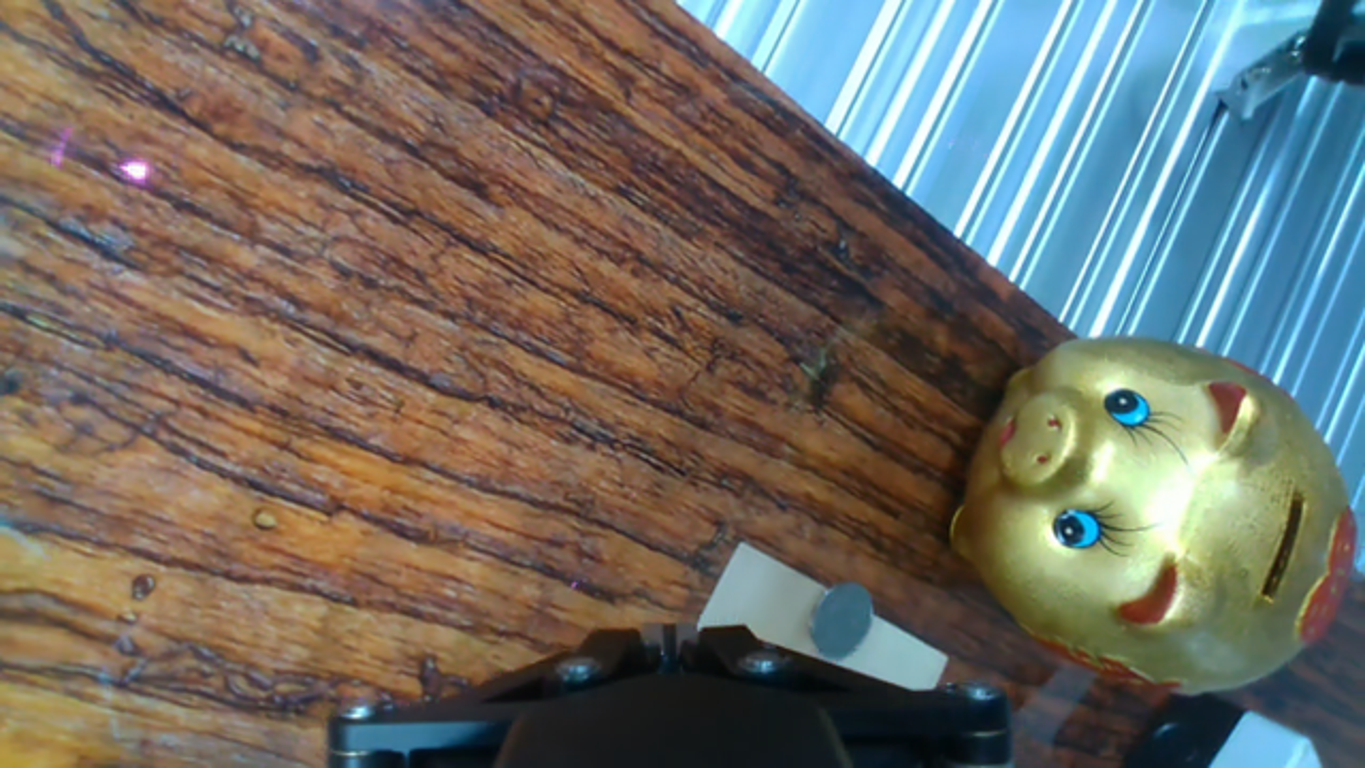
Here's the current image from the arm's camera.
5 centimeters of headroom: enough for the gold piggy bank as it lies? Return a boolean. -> false
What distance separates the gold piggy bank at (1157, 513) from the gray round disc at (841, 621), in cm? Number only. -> 11.3
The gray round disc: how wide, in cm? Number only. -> 2.3
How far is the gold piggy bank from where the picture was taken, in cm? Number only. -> 32.0
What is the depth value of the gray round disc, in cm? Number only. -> 30.5
